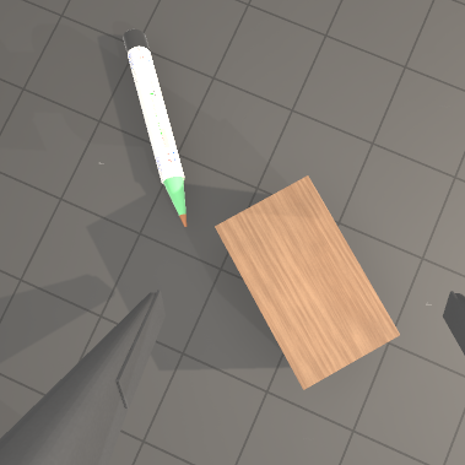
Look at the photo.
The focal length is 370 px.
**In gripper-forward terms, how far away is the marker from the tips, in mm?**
134 millimetres

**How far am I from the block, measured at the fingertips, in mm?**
48 millimetres

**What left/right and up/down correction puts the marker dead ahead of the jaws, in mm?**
87 millimetres to the left / 39 millimetres up

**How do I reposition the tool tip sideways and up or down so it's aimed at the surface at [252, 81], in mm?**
28 millimetres to the left / 56 millimetres up

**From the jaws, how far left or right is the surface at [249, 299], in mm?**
28 millimetres to the left

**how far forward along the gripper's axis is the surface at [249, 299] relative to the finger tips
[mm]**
77 millimetres

